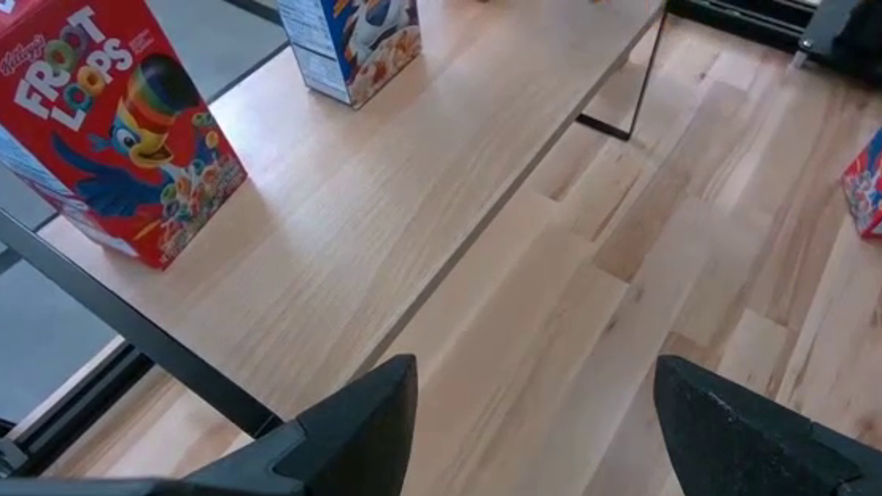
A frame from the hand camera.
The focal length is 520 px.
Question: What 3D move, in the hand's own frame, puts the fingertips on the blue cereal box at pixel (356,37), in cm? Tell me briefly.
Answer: The move is 9 centimeters left, 9 centimeters up and 22 centimeters forward.

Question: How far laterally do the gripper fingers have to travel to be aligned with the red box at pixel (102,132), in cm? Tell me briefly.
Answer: Should be 17 centimeters left.

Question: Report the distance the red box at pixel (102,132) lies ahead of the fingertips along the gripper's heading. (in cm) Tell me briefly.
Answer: Looks like 12 centimeters.

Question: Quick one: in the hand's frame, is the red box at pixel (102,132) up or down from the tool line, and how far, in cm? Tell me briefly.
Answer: That's 4 centimeters up, gripper frame.

